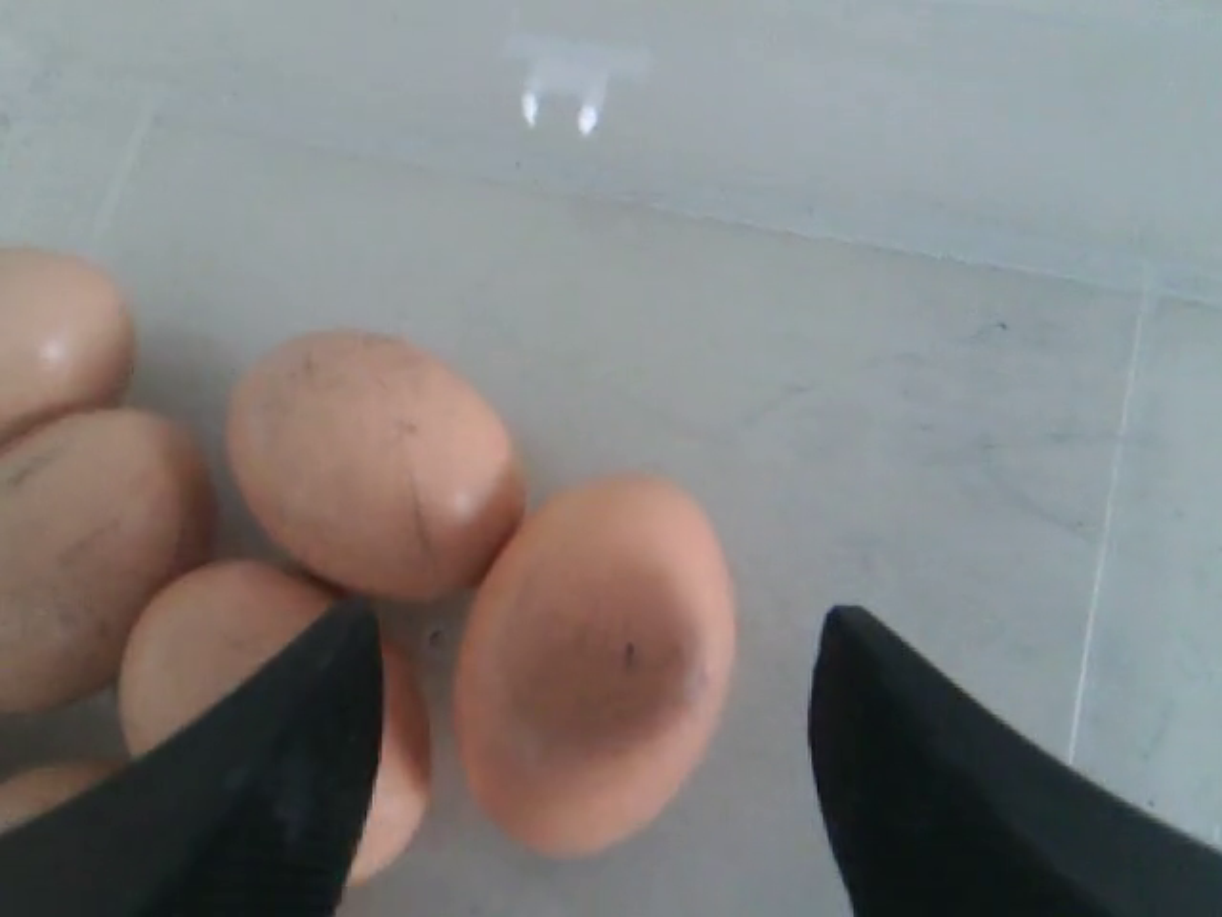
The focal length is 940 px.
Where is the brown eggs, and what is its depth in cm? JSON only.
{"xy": [596, 660], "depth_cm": 13.2}
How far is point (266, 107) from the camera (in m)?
0.234
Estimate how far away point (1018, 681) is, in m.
0.162
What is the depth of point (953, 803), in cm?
7.9
